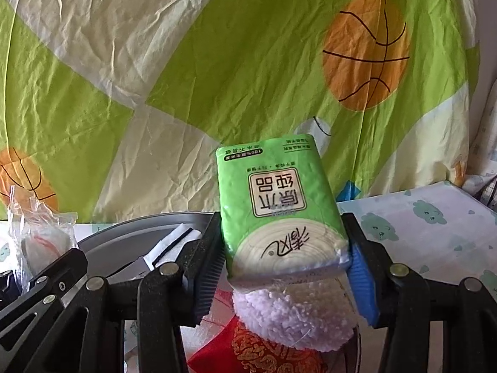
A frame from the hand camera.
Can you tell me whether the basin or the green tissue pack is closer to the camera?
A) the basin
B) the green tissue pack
B)
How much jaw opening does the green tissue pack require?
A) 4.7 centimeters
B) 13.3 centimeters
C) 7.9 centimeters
A)
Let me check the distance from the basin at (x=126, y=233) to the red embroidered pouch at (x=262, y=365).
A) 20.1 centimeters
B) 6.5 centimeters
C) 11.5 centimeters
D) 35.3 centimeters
A)
